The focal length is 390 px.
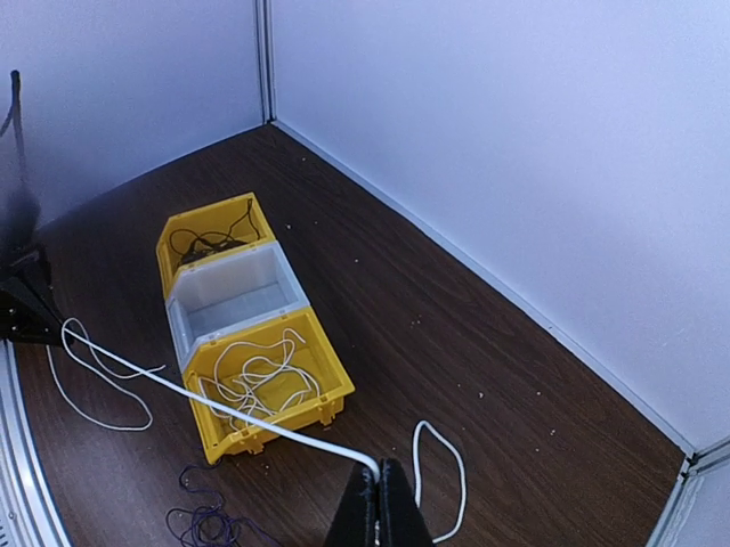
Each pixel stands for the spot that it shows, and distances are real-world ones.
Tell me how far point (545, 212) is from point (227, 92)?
75.6 cm

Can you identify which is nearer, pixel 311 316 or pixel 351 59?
pixel 311 316

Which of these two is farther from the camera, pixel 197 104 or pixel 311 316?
pixel 197 104

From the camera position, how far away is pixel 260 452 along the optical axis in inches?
15.85

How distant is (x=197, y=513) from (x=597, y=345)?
592mm

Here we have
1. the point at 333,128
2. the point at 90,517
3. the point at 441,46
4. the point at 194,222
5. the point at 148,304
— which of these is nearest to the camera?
the point at 90,517

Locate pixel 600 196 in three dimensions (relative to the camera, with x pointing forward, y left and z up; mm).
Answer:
(422, -289, 94)

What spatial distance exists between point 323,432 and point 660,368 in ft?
1.57

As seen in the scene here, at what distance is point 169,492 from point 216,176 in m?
0.60

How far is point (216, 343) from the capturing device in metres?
0.41

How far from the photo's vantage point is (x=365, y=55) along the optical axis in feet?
1.99

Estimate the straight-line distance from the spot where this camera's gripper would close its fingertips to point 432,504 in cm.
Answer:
36.2

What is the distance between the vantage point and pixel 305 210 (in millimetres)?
686

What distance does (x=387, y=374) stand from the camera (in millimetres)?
488

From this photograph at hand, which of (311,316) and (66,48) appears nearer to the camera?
(311,316)

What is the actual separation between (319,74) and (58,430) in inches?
30.51

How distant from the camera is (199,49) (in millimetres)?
699

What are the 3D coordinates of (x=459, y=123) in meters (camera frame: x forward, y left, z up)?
(0.540, -0.132, 0.220)

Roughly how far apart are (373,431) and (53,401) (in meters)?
0.45

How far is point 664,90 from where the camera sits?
0.974 ft

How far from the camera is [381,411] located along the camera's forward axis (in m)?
0.45

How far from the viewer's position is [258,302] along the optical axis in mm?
543

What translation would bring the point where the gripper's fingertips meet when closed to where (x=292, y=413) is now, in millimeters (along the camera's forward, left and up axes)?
(273, 80, -88)

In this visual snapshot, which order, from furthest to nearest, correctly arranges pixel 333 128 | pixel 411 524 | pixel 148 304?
pixel 333 128
pixel 148 304
pixel 411 524

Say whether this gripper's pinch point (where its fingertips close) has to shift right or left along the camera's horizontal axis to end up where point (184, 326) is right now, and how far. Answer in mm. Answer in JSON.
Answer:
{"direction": "left", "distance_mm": 243}

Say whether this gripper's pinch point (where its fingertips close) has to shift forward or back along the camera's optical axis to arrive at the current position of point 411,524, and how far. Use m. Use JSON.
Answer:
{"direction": "back", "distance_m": 0.030}

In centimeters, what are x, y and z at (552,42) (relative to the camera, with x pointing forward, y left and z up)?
(36.8, -21.5, 27.0)
